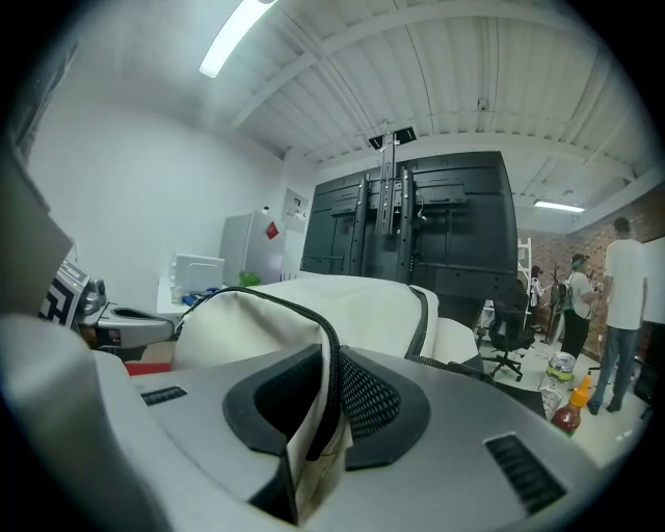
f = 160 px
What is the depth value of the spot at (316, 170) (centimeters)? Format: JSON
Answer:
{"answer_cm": 273.5}
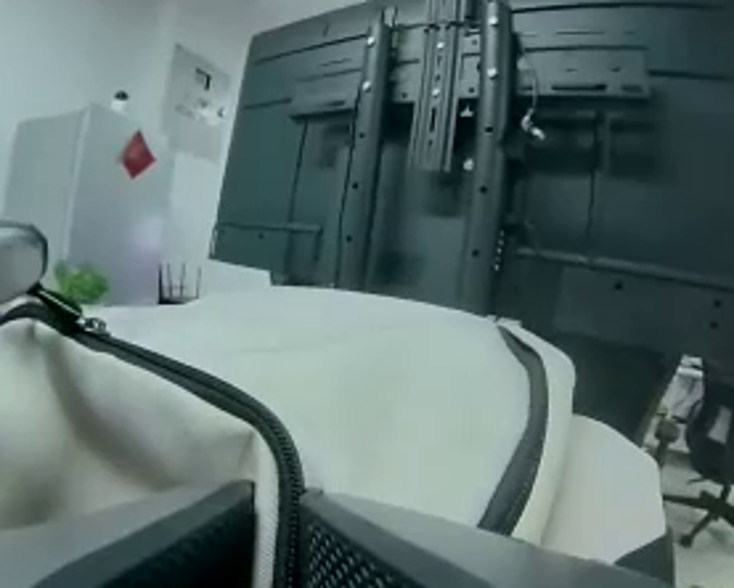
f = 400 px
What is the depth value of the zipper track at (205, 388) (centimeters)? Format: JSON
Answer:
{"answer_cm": 12.4}
